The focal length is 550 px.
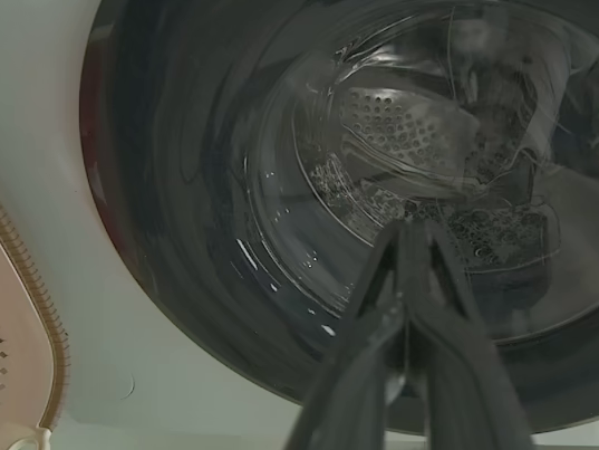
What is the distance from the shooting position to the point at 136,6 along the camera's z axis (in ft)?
1.08

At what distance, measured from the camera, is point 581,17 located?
279 millimetres

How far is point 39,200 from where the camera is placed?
0.47 metres

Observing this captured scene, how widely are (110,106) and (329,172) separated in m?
0.15

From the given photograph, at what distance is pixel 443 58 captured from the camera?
0.35 meters

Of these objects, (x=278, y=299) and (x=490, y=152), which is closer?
(x=490, y=152)

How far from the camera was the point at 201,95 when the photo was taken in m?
0.36

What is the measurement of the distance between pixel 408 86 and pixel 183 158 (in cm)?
16.1

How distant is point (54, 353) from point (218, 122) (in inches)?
9.92

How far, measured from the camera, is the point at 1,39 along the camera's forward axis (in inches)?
15.35

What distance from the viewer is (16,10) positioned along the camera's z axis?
14.73 inches

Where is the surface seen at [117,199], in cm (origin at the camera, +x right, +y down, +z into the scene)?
(-12.5, -1.8, 41.1)

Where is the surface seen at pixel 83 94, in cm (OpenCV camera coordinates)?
(-13.3, -8.2, 36.9)

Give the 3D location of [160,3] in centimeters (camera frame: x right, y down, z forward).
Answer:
(-7.8, -12.6, 32.6)

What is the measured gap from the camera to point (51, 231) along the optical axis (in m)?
0.49

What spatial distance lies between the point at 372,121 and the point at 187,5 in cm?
14.3

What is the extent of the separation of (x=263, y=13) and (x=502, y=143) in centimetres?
18.4

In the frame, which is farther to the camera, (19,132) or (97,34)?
(19,132)

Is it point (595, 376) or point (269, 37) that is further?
point (595, 376)

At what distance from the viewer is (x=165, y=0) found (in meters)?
0.32

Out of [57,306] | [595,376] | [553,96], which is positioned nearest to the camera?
[553,96]

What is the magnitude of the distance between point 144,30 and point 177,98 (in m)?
0.04

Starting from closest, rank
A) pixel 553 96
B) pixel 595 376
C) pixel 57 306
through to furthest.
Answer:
pixel 553 96, pixel 595 376, pixel 57 306
